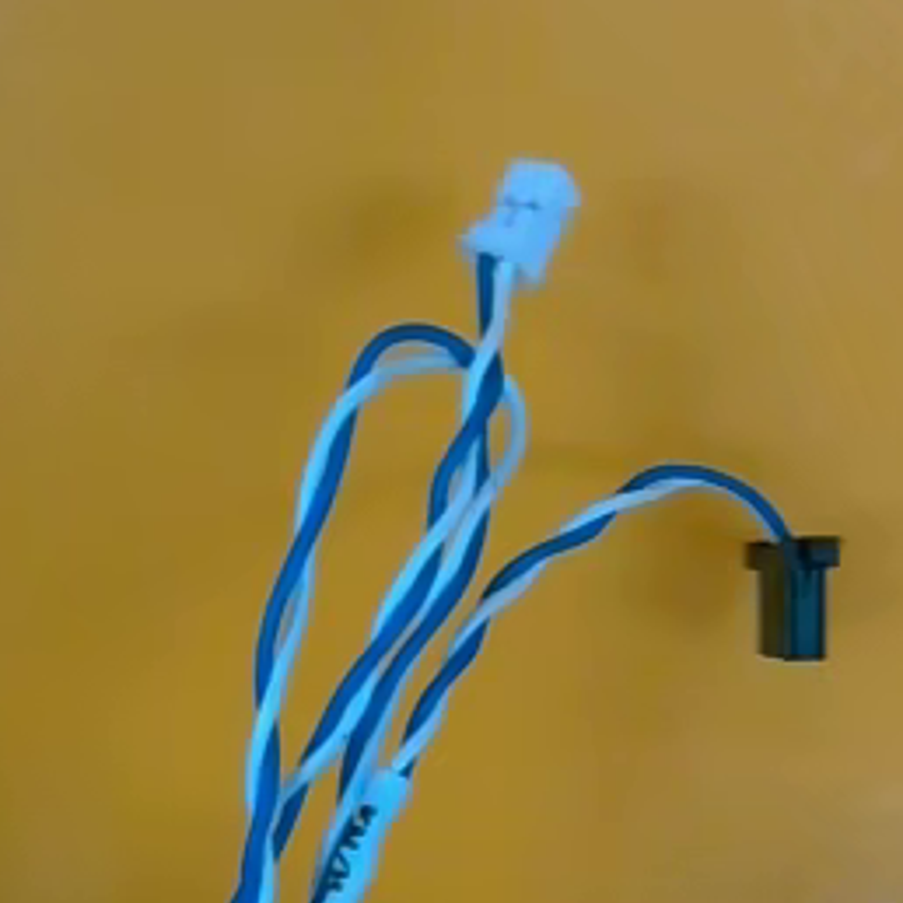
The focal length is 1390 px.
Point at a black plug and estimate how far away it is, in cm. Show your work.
Position in the image: (796, 589)
Edge pixels: (792, 537), (792, 659)
Size in the image = 659 - 537 = 122 px
Real size ≈ 1.1 cm
Depth = focal length × real size / size in the image = 1390 × 1.1 / 122 = 12.5 cm
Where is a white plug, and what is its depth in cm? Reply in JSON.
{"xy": [526, 201], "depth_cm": 11.7}
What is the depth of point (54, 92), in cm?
11.8
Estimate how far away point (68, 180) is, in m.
0.121
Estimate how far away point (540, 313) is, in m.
0.121
